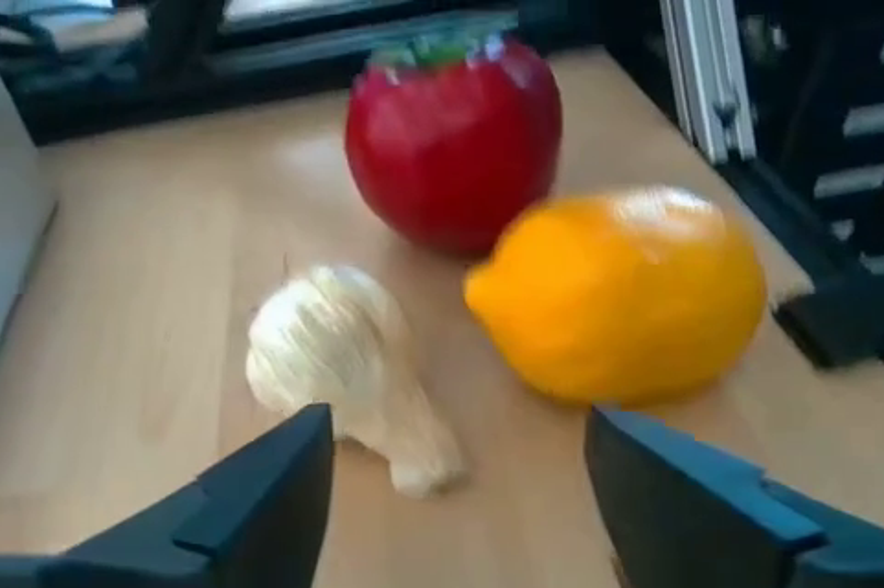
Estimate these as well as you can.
Which of the red tomato seen at (453, 135) or the orange-yellow lemon-like fruit seen at (620, 293) leaves more empty space between itself and the top of the image?
A: the red tomato
B: the orange-yellow lemon-like fruit
=> B: the orange-yellow lemon-like fruit
Which side should I shove the orange-yellow lemon-like fruit seen at (620, 293) from, left or right, so it slides out of the frame across the closer side edge?
A: left
B: right
=> A: left
After the wrist spins the camera half a turn around its viewing axis, where would the orange-yellow lemon-like fruit seen at (620, 293) be relative to the whitish garlic bulb: right or left?
A: left
B: right
=> A: left
Pulling a blind down over this picture from the top, which disappears first: the red tomato seen at (453, 135) or the orange-yellow lemon-like fruit seen at (620, 293)?
A: the red tomato
B: the orange-yellow lemon-like fruit
=> A: the red tomato
